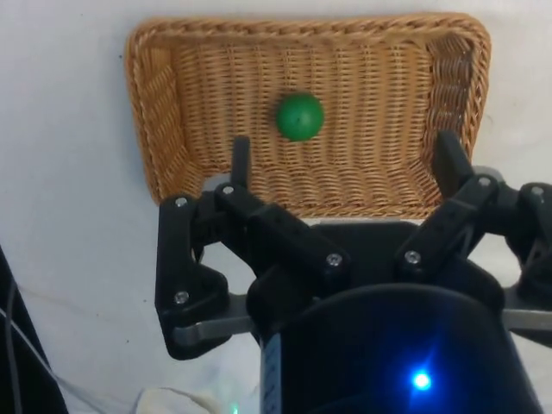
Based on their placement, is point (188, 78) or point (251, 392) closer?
point (188, 78)

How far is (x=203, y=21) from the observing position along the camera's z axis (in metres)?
0.41

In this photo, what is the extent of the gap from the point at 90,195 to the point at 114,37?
183 millimetres

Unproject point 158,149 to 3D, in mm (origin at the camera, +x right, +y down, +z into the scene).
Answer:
(-109, -61, 480)

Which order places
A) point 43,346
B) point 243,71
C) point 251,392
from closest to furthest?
point 243,71, point 43,346, point 251,392

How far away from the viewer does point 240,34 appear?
411mm

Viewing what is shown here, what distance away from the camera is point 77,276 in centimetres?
65.4

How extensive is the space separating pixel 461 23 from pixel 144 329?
1.764 feet

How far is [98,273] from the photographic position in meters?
0.65

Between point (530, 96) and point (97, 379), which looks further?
point (97, 379)

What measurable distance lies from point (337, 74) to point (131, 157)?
22.9 centimetres

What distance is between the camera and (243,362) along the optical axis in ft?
2.47

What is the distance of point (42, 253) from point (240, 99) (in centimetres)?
31.9

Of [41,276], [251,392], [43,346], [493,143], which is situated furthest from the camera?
[251,392]

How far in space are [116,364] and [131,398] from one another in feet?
0.27

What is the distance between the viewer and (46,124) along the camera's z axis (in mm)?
527

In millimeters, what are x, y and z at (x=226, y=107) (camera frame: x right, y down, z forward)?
(-49, -104, 500)

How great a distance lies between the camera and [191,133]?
0.52 meters

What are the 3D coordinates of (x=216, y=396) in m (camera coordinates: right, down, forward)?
(-0.094, 0.275, 0.804)

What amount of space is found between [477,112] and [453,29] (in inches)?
3.03

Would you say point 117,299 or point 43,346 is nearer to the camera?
point 117,299

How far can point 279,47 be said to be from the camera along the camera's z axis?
1.533 ft

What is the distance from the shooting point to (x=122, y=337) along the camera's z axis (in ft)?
2.38
